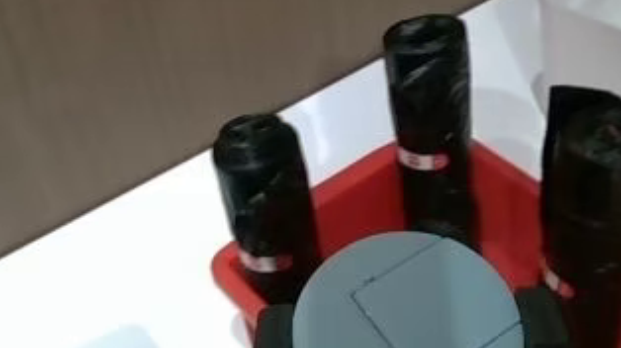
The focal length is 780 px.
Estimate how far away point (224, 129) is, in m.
0.366
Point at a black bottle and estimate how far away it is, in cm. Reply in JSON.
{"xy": [260, 163], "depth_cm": 35.8}
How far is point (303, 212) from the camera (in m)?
0.382
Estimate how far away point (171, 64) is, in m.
0.557
